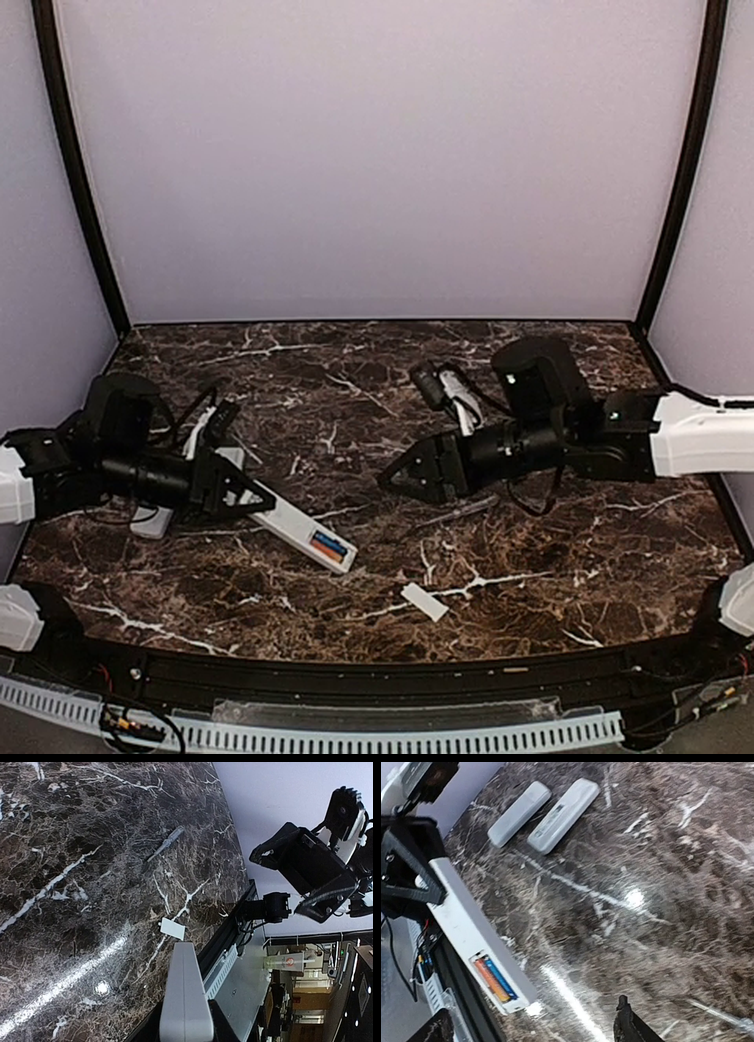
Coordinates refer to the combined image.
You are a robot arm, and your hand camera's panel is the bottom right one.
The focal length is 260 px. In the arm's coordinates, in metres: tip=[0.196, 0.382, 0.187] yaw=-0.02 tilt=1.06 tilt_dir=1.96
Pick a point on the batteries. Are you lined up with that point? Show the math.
Batteries: at (496, 981)
Going straight down, the gripper lands at: (637, 1011)
Error right in the picture: about -0.087 m
Error up in the picture: about 0.031 m
Picture right, in the arm's axes = (cos(yaw), sin(yaw)) = (cos(-0.02), sin(-0.02)) = (1.000, -0.020)
Picture up, in the arm's axes = (-sin(yaw), cos(yaw)) = (0.020, 1.000)
Move = error right * picture right + error up * picture up = -0.087 * (1.000, -0.020) + 0.031 * (0.020, 1.000) = (-0.086, 0.033) m
Goal = tip + move = (0.196, 0.382) + (-0.086, 0.033) = (0.110, 0.415) m
Distance to move = sqrt((-0.086)^2 + 0.033^2) = 0.092 m
Lined up (within 0.02 m)? 0.092 >= 0.02, so no
